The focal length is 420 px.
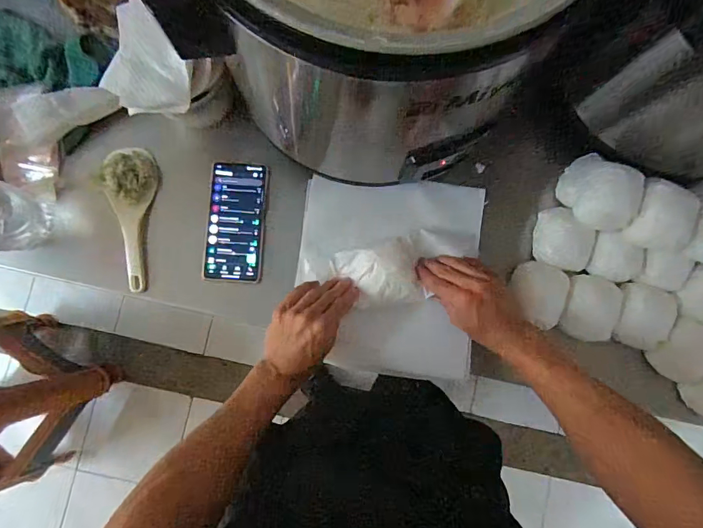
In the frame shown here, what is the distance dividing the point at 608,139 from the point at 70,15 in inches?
30.08

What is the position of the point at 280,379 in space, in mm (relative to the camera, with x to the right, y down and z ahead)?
(-83, 134, 491)

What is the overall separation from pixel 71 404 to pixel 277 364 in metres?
1.016

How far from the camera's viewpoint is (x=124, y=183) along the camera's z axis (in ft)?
1.825

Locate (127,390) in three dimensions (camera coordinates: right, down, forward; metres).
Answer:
(-0.736, 0.416, 1.387)

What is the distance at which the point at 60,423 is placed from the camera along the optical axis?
117.0cm

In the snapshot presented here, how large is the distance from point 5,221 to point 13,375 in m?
1.139

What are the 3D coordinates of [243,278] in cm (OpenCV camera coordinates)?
(-14.7, 1.9, 57.3)

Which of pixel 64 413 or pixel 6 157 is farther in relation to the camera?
pixel 64 413

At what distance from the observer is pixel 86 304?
4.453ft

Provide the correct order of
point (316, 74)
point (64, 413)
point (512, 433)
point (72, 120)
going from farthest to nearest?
point (512, 433)
point (64, 413)
point (72, 120)
point (316, 74)

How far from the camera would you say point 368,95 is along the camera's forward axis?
445 millimetres

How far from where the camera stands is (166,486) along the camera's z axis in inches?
14.22

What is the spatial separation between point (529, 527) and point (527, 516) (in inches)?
1.67

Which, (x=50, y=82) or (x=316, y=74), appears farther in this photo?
(x=50, y=82)

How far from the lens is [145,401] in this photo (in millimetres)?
1412

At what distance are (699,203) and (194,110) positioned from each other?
2.182ft

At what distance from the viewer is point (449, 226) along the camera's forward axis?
23.27 inches

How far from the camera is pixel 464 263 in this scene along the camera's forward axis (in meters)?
0.547

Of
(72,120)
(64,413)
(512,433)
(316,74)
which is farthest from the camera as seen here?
(512,433)

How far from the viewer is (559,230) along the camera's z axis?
1.867ft

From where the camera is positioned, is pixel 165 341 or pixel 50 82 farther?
pixel 165 341

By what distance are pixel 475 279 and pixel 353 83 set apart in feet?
0.854
